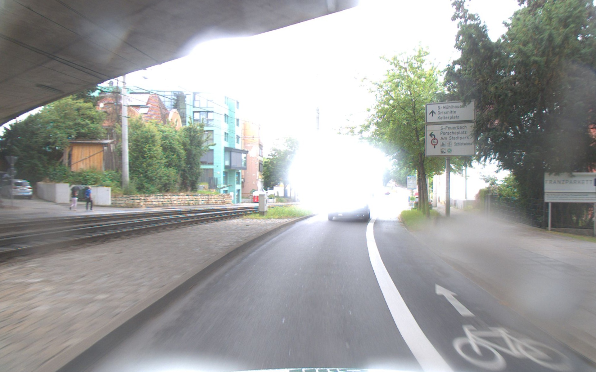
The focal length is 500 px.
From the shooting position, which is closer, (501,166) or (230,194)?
(501,166)

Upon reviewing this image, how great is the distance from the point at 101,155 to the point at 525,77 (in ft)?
138

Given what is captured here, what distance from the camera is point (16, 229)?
15897 millimetres

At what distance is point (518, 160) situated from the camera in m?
18.2

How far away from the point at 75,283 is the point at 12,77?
21042 millimetres

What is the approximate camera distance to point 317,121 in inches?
1627

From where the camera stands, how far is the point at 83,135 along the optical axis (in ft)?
167

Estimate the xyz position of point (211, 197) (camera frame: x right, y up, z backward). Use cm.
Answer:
(-1158, -181, -6332)

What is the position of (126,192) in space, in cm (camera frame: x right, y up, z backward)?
(-1617, -84, -4595)

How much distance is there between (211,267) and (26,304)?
11.0 feet

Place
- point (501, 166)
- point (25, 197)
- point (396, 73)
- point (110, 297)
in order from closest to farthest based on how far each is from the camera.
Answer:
point (110, 297) < point (501, 166) < point (396, 73) < point (25, 197)

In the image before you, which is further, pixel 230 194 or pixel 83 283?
pixel 230 194

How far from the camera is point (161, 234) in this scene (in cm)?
1493

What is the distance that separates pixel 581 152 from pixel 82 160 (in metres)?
44.5

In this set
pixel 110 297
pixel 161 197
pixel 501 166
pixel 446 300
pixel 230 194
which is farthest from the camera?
pixel 230 194

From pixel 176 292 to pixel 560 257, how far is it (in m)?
7.91

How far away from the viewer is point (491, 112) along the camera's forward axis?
62.1 feet

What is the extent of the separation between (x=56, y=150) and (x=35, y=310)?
51220mm

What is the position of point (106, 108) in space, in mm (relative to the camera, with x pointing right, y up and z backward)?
(-21857, 7869, -55747)

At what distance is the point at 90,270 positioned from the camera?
809 cm

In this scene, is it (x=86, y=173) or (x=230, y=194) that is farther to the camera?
(x=230, y=194)

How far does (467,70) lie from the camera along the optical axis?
67.4 ft

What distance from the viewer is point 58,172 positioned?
157 feet
